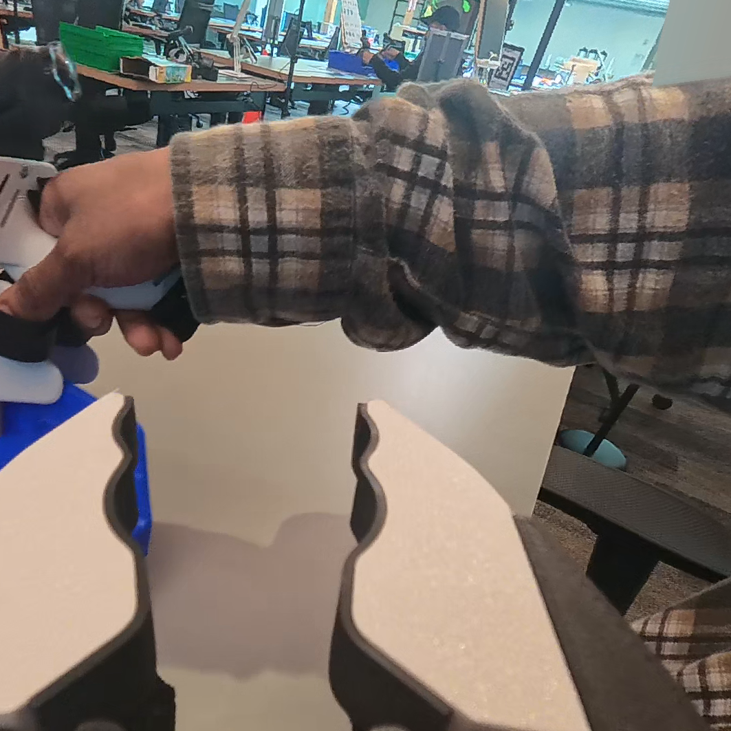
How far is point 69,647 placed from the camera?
58 mm

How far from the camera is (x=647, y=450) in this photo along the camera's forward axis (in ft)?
7.351

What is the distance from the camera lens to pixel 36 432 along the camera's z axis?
0.892 ft

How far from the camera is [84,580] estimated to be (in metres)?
0.067

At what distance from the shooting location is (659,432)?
7.875ft

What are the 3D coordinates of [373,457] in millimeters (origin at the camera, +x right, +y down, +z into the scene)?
(0, 18, 105)

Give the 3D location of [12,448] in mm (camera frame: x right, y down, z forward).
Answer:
(-206, 47, 283)

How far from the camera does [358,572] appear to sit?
0.256 feet

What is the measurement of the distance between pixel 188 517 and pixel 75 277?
17.2cm

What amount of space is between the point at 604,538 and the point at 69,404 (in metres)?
0.532

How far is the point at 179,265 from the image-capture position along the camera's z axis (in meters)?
0.254

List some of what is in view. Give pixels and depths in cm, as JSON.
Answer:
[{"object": "table", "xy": [247, 605], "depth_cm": 29.2}]

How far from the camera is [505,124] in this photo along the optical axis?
25.2 centimetres
